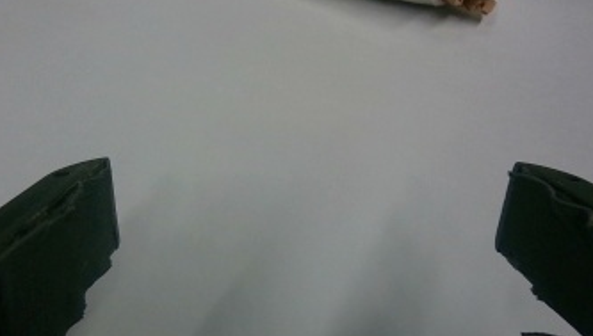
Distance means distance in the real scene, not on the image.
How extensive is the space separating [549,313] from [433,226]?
0.147ft

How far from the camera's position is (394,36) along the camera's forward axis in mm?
225

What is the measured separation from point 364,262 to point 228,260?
4.8 cm

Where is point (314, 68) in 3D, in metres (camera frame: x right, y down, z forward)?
(0.009, -0.052, 0.202)

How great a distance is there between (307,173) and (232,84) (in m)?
0.064

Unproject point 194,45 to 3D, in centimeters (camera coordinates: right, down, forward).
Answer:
(-5.6, -6.8, 20.8)

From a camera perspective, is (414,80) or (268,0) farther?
(268,0)

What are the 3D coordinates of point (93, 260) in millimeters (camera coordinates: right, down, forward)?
(-40, 18, 74)

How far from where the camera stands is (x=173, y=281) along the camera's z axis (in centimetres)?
13.0

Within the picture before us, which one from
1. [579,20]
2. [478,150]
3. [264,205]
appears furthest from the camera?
[579,20]

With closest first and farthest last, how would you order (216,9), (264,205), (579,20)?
(264,205)
(216,9)
(579,20)

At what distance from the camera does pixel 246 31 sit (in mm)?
219

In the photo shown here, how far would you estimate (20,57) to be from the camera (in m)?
0.193

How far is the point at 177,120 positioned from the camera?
17.3 cm

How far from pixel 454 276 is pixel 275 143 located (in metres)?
0.087

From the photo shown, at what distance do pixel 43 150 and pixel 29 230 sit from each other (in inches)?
4.77

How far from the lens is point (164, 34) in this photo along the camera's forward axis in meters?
0.213

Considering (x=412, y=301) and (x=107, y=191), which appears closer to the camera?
(x=107, y=191)

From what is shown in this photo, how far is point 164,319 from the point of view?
0.123 m

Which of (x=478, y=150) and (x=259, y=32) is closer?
(x=478, y=150)

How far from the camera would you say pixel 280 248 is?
0.460 ft

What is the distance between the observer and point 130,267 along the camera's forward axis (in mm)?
132

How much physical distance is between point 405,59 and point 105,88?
157 millimetres
